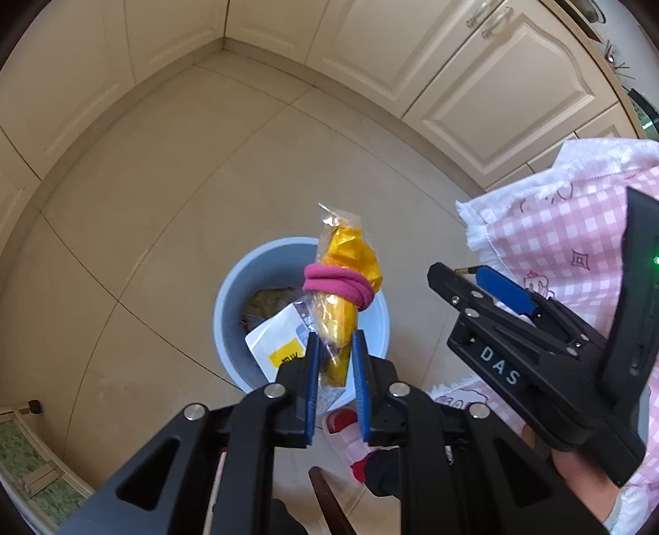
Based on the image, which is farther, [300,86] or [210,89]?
[300,86]

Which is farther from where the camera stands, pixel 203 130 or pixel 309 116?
pixel 309 116

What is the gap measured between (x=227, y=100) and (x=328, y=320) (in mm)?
893

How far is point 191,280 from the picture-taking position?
54.0cm

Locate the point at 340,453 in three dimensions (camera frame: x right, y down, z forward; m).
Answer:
(0.024, 0.430, 0.496)

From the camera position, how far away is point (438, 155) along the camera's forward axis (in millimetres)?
844

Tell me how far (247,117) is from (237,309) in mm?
633

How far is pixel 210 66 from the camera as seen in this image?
0.723 m

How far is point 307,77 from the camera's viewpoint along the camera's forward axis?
2.632ft

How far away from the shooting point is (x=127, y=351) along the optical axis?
1.461ft

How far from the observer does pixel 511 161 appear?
67.3 centimetres

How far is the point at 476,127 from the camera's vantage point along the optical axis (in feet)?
2.142

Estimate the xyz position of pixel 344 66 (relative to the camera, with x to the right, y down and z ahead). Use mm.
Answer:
(47, -679, 694)

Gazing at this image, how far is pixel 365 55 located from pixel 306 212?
56.1cm

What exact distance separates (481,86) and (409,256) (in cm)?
58.0

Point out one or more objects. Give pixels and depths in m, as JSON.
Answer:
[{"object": "blue trash bin", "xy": [233, 295], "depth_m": 0.351}, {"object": "yellow plastic snack bag", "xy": [337, 321], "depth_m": 0.124}]

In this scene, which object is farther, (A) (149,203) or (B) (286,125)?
(B) (286,125)

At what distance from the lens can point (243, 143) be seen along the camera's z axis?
67.4 centimetres
